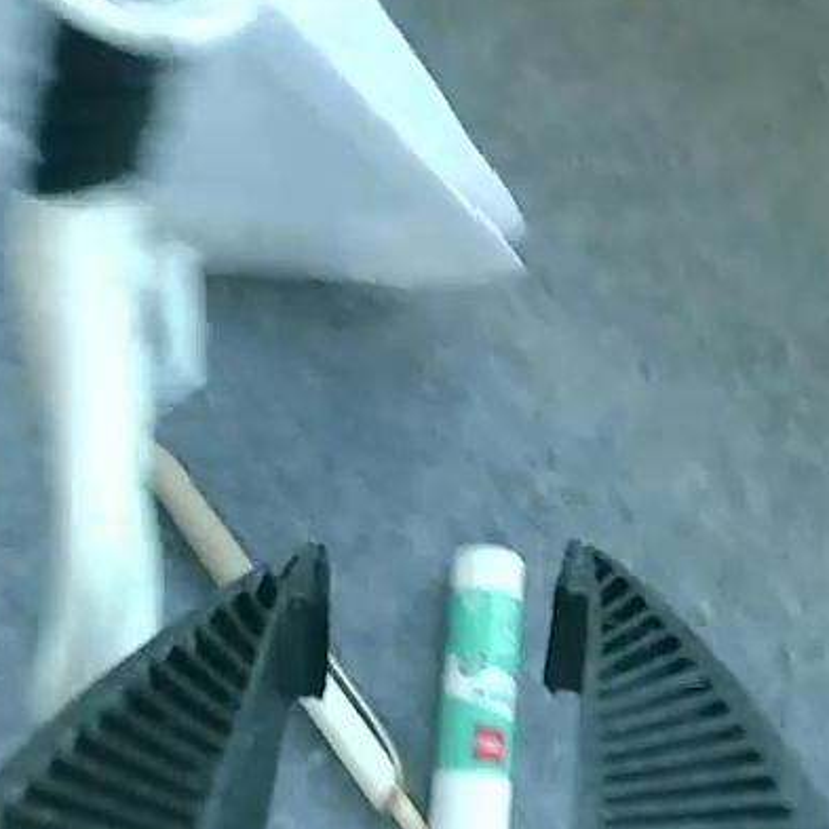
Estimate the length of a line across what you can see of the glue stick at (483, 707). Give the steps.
True size ≈ 2.0 cm
Opposite edges: (437, 705), (515, 709)
Apparent size = √((515 - 437)² + (709 - 705)²) = 78 px
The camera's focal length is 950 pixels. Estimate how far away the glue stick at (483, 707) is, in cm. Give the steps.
Distance from the camera = focal length · true size / apparent size = 950 · 2.0 / 78 = 24.4 cm
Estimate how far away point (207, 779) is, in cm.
8.8
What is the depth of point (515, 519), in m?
0.284
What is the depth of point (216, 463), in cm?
29.3
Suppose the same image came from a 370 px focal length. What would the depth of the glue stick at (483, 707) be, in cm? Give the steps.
Distance from the camera = focal length · true size / apparent size = 370 · 2.0 / 78 = 9.5 cm
